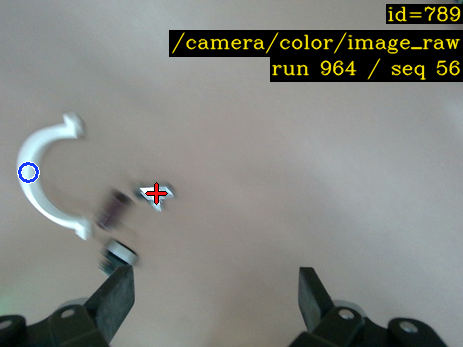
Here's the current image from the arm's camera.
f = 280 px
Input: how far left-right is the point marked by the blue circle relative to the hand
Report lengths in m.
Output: left 0.318
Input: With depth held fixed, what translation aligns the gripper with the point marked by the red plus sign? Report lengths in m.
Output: left 0.114, up 0.010
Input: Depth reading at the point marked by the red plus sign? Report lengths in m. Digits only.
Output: 0.449
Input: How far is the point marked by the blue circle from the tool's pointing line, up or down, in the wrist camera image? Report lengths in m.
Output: up 0.044
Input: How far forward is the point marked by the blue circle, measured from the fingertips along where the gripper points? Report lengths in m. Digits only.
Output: 0.283
